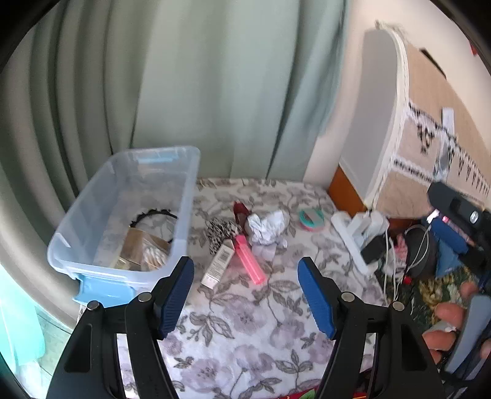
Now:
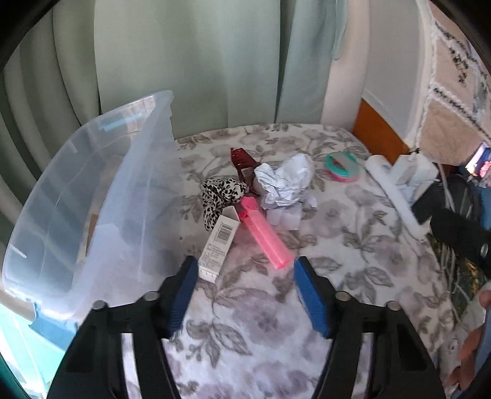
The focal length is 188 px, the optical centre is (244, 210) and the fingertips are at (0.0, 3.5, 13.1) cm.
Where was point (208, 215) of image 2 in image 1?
[214, 243]
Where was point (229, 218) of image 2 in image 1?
[228, 247]
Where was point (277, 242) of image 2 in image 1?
[257, 267]
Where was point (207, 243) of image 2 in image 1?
[213, 261]
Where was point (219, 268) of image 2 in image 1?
[219, 277]
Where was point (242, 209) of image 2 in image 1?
[236, 243]
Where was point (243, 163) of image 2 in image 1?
[241, 212]
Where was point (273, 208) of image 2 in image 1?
[257, 245]
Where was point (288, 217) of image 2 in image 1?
[266, 252]
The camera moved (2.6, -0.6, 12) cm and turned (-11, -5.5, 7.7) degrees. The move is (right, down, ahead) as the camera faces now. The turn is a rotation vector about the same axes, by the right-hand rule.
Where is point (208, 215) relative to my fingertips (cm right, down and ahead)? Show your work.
Match in image 1: (214, 243)
Lens distortion: small
Without the rotation = (214, 243) rotated by (11, 5.5, -7.7) degrees = (235, 209)
Shift in x = 235 − 208 = 27 px
Pixels from centre = 235 − 244 = -9 px
Depth = (focal length × move right − pixels from centre × move ahead) ÷ shift = (188 × 2.6 − (-9) × 12) ÷ 27 = (488.8 − (-108)) ÷ 27 = 596.8 ÷ 27 = 22.1 cm
Right of the camera = (x − centre x) × depth ÷ focal length = (208 − 244) × 22.1 ÷ 188 = -4.2 cm
Down from the camera = (y − centre y) × depth ÷ focal length = (215 − 210) × 22.1 ÷ 188 = 0.6 cm
Offset = (right, down, depth) − fingertips = (-4.2, 0.6, 22.1) − (0.0, 3.5, 13.1) = (-4.2, -2.9, 9.0) cm
If I closed now, would that point be between the fingertips? no
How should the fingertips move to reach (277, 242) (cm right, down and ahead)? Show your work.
Match in image 1: (257, 267)
Lens distortion: small
Without the rotation = (257, 267) rotated by (11, 5.5, -7.7) degrees = (279, 227)
Shift in y = 227 − 242 = -15 px
Pixels from centre = 227 − 210 = 17 px
Depth = (focal length × move down − pixels from centre × move ahead) ÷ shift = (188 × (-0.6) − 17 × 12) ÷ (-15) = (-112.8 − 204) ÷ (-15) = -316.8 ÷ (-15) = 21.1 cm
Right of the camera = (x − centre x) × depth ÷ focal length = (277 − 244) × 21.1 ÷ 188 = 3.7 cm
Down from the camera = (y − centre y) × depth ÷ focal length = (242 − 210) × 21.1 ÷ 188 = 3.6 cm
Offset = (right, down, depth) − fingertips = (3.7, 3.6, 21.1) − (0.0, 3.5, 13.1) = (3.7, 0.1, 8.0) cm
If I closed now, would that point be between the fingertips? no
